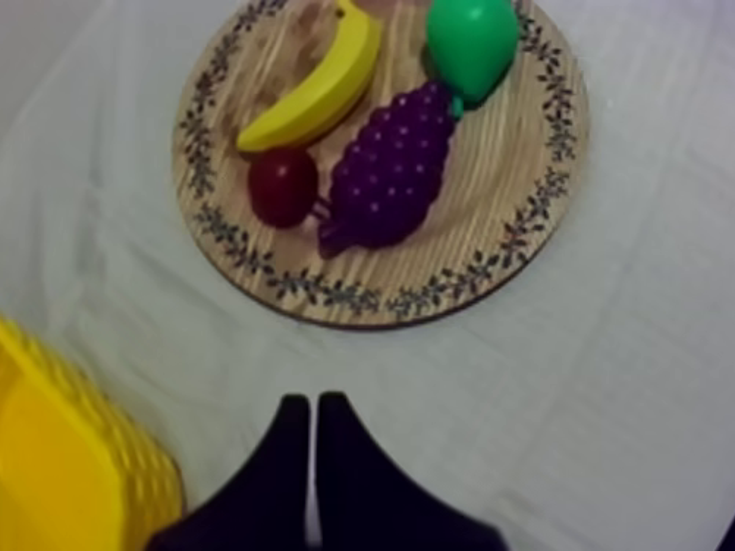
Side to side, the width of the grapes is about 7.1 centimetres.
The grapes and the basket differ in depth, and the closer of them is the grapes.
